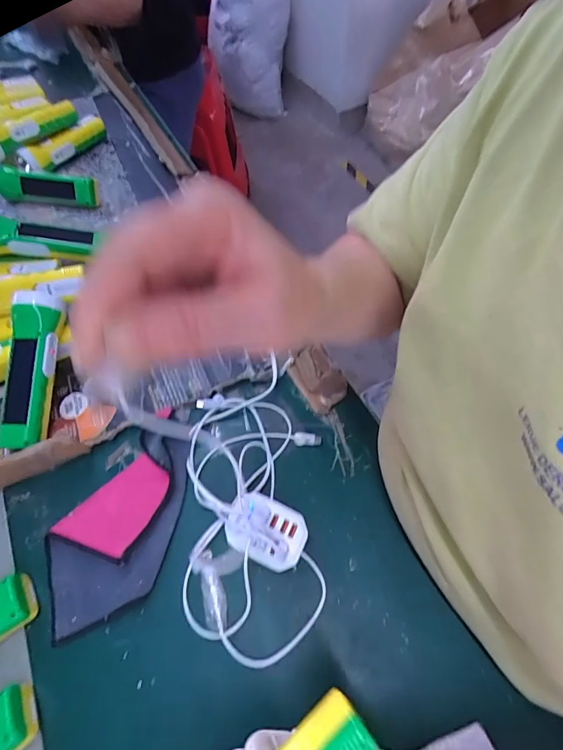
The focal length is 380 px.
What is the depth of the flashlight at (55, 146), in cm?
65.0
